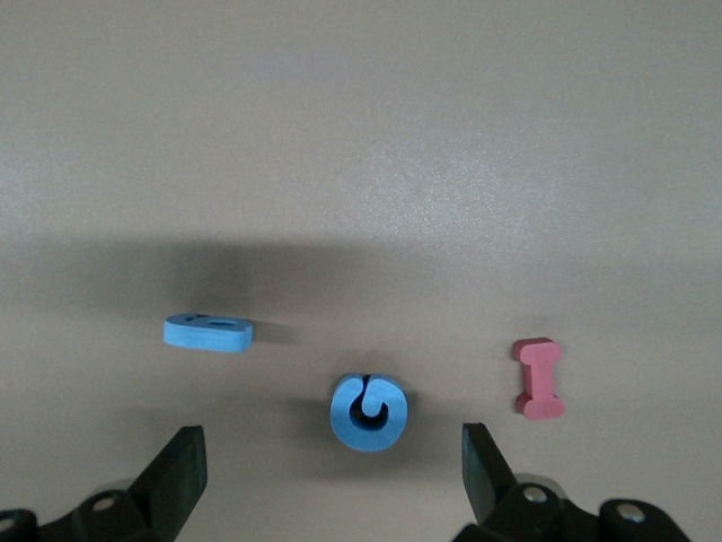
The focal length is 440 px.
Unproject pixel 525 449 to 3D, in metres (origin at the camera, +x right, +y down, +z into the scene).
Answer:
(0.070, 0.077, 0.188)

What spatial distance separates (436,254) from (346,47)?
0.088 metres

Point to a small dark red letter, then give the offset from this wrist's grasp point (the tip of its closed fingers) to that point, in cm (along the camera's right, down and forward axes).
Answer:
[538, 378], offset (8.2, -1.7, 1.3)

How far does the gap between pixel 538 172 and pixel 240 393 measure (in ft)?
0.499

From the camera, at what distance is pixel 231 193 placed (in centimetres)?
17.3

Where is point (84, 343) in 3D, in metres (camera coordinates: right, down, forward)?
(-0.114, 0.029, 0.177)

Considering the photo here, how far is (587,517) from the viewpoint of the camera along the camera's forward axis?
4.04 inches

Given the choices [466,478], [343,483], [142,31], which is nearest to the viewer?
[466,478]

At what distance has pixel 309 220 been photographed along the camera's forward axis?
0.574 feet

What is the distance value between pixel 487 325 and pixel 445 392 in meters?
0.033

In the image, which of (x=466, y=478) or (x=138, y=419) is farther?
(x=138, y=419)

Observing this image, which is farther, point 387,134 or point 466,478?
point 387,134

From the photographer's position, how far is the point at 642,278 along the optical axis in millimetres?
182

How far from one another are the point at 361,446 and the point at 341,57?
0.155 metres

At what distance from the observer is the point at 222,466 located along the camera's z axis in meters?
0.184

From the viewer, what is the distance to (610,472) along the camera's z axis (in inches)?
7.48

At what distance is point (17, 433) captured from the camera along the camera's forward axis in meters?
0.179

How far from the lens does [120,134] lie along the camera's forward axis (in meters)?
0.169
